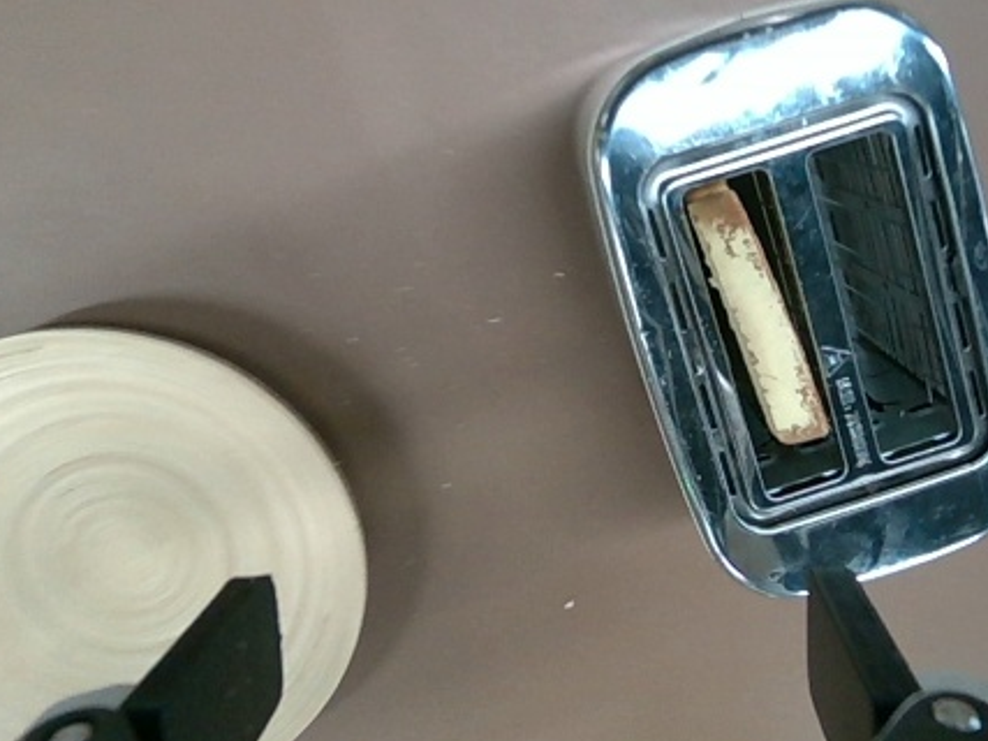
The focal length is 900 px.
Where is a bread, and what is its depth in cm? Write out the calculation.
Position in the image: (760, 316)
Opposite edges: (704, 185), (807, 441)
Size in pixels = sqrt((807 - 704)**2 + (441 - 185)**2) = 276 px
Real size ~ 11.8 cm
Depth = focal length * real size / size in pixels = 900 * 11.8 / 276 = 38.5 cm
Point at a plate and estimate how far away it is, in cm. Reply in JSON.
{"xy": [82, 522], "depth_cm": 53.3}
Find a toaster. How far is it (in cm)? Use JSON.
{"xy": [806, 119], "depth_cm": 35.0}
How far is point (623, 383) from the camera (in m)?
0.56
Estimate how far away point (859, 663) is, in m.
0.12
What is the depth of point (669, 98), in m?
0.35
